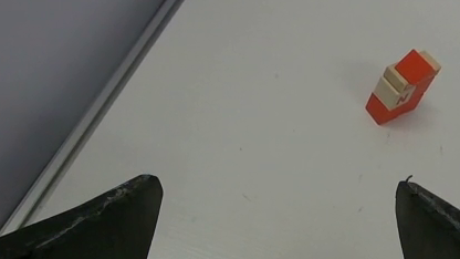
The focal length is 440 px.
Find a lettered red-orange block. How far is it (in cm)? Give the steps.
Location: (401, 85)
Edge pixels: (378, 123), (424, 52)
Size in the image = sqrt((424 - 378)**2 + (123 - 52)**2) = 85 px
Real size ~ 9.5 cm
Depth = focal length * real size / size in the image = 440 * 9.5 / 85 = 49.2 cm
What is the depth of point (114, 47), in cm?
52.4
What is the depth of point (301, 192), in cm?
44.7
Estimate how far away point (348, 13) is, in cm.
61.5
